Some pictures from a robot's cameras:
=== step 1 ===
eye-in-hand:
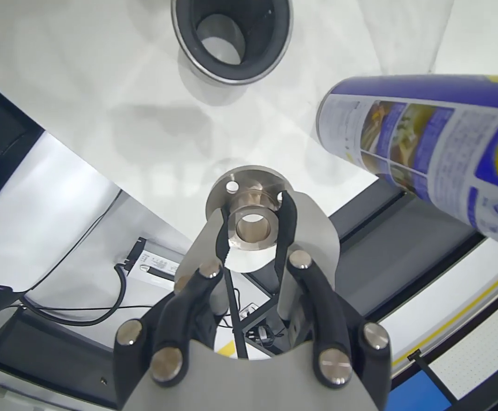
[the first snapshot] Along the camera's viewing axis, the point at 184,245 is 908 mm out.
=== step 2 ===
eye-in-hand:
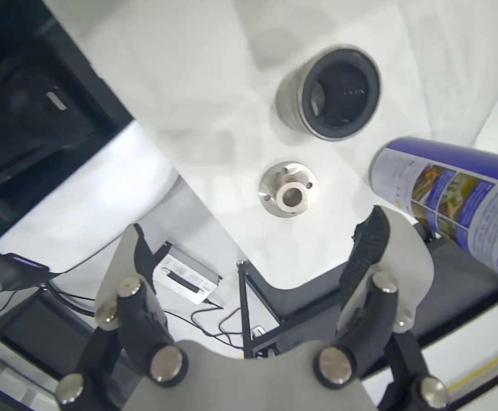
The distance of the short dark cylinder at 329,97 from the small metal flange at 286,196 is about 91 mm.
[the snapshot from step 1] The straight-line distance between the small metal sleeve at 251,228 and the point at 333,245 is 52 mm.
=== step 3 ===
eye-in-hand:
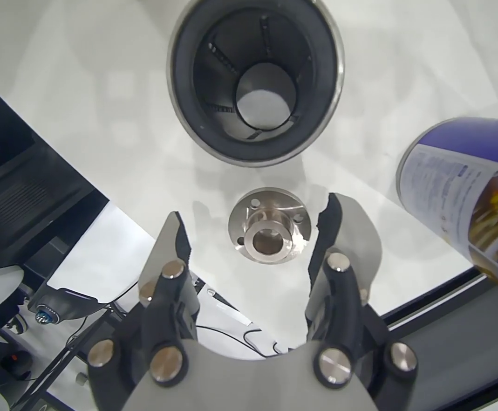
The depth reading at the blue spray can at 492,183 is 68 mm.
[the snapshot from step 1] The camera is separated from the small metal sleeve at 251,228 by 134 mm.
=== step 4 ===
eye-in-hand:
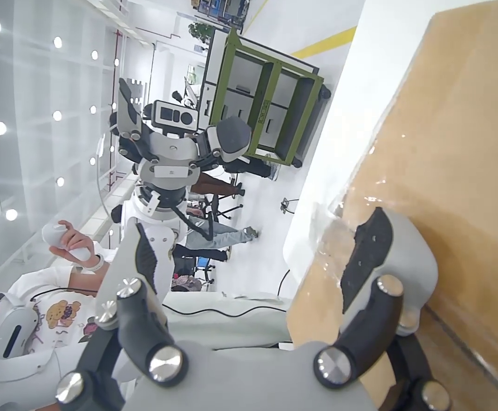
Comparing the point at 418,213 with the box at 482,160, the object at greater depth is the point at 418,213.
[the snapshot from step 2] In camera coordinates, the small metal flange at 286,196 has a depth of 209 mm.
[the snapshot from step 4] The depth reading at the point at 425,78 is 98 mm.
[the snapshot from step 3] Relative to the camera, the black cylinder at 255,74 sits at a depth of 124 mm.
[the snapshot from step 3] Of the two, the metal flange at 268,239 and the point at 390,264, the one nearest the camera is the metal flange at 268,239.
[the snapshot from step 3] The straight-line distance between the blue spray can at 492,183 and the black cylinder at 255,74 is 118 mm.
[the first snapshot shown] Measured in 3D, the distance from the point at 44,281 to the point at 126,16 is 1080 mm.
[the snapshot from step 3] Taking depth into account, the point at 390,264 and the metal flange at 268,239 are 97 mm apart.
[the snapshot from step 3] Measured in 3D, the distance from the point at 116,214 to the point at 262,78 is 453 mm.
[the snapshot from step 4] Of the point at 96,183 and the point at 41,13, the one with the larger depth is the point at 96,183.
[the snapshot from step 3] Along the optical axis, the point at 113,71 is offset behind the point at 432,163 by 35 mm.
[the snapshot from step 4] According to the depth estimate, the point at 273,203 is 2281 mm from the camera.
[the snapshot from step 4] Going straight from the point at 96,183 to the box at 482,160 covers 7269 mm.
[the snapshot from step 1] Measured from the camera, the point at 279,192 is 130 mm away.
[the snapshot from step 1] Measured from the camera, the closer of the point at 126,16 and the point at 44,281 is the point at 126,16.
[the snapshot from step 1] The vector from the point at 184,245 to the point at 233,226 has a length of 835 mm.
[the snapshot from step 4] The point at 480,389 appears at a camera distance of 64 mm.
